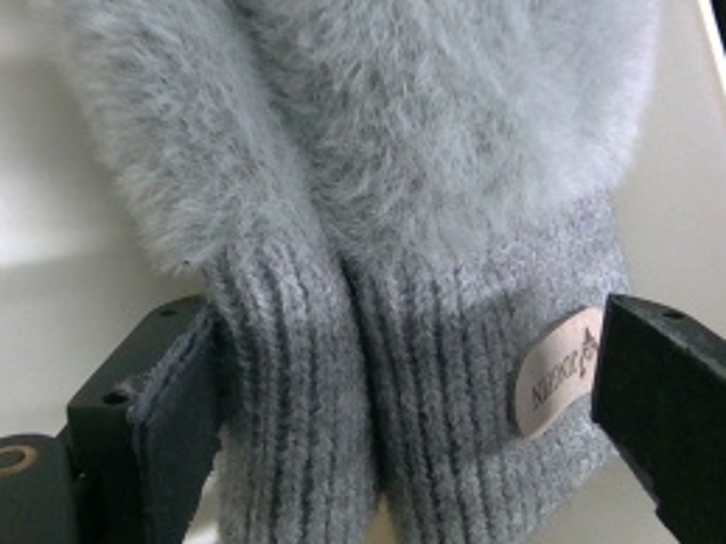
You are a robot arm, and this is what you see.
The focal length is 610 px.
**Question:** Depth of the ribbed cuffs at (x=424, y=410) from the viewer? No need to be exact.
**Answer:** Roughly 5 in from the viewpoint.

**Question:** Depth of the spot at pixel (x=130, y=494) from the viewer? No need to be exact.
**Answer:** Roughly 3 in from the viewpoint.

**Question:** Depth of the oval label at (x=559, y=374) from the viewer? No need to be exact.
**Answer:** Roughly 5 in from the viewpoint.

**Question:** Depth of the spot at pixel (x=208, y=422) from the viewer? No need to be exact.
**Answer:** Roughly 4 in from the viewpoint.

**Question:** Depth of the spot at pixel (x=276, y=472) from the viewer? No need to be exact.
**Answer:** Roughly 4 in from the viewpoint.

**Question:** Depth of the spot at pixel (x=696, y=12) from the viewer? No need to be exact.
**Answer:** Roughly 5 in from the viewpoint.

